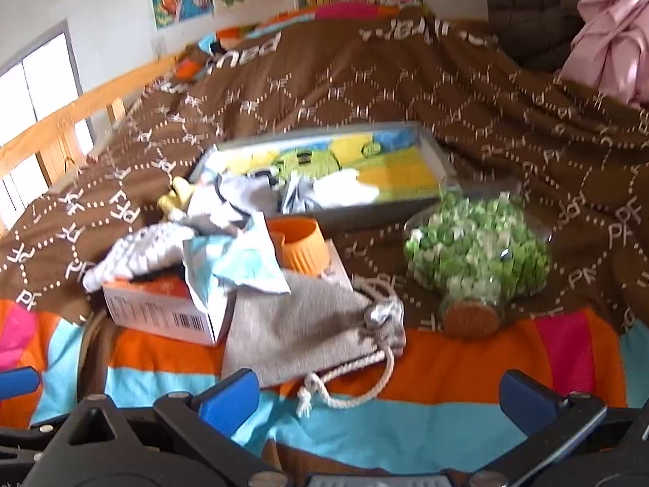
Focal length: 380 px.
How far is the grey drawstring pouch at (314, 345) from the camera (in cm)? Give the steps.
Actual size ≈ 10.5 cm
Edges: (307, 414), (321, 279)
Size in the image = √((321 - 307)² + (414 - 279)²) = 136 px
Distance from the camera = focal length · actual size / size in the image = 380 · 10.5 / 136 = 29.3 cm
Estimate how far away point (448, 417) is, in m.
0.252
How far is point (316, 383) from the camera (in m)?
0.257
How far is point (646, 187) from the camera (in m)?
0.317
